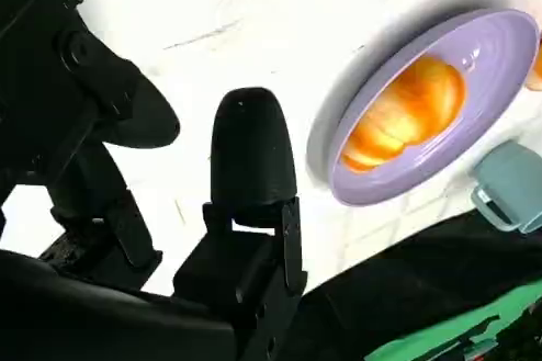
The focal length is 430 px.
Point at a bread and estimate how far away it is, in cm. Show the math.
Pixel: (421, 102)
Endpoints: (351, 169), (456, 69)
Span in the image = sqrt((456 - 351)^2 + (169 - 69)^2) = 145 px
Real span: about 10.5 cm
Depth = focal length * real span / span in the image = 430 * 10.5 / 145 = 31.1 cm
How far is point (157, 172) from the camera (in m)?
0.286
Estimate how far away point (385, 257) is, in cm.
94.1
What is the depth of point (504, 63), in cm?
35.8
